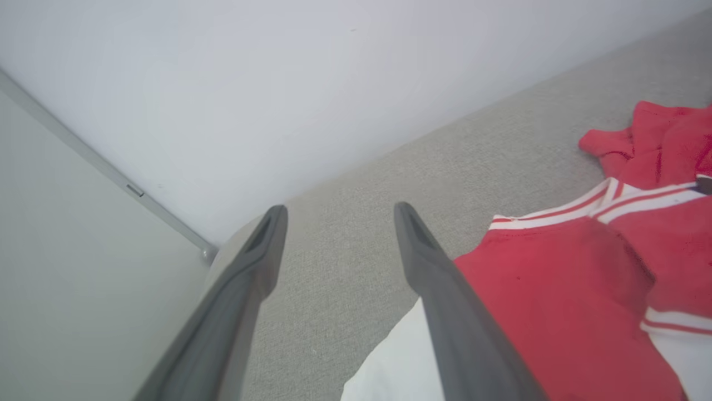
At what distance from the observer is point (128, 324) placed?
1.508 ft

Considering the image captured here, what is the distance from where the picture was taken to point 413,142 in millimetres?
442

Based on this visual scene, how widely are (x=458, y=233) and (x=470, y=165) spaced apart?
10.3cm

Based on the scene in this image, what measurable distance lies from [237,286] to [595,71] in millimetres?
507

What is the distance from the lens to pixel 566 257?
0.622 ft

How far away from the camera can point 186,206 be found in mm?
640

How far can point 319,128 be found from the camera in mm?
566

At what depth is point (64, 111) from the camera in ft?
1.562

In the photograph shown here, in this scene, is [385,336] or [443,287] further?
[385,336]

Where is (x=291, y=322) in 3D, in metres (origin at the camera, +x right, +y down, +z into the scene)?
(-0.064, 0.134, 0.280)

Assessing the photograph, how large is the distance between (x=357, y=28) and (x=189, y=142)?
0.394m

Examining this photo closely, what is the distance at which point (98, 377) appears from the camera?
0.387 meters

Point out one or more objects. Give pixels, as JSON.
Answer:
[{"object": "garment", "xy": [561, 289]}]

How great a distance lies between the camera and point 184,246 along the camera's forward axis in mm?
644

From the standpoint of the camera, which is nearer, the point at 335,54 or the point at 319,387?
the point at 319,387

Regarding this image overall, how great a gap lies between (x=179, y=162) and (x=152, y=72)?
0.183 m

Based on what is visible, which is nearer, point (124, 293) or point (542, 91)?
point (542, 91)

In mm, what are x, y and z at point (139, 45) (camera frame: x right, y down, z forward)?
(-358, -247, 439)
